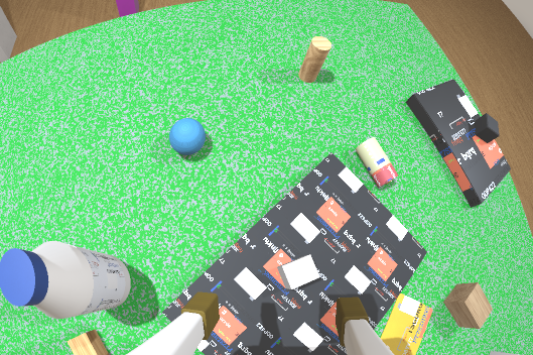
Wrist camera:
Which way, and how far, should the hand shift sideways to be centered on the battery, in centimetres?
9.0 to the right
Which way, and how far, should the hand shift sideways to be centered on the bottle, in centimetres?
12.3 to the left
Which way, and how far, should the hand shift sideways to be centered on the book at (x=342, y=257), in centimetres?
4.8 to the right
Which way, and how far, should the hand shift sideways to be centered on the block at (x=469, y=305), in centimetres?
19.4 to the right
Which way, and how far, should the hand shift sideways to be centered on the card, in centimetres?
12.4 to the right
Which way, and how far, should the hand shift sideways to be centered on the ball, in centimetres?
9.1 to the left
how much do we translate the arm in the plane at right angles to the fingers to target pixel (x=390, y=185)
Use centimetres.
11.3 to the right, 4.9 up
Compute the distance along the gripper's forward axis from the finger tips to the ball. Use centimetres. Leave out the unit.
12.4
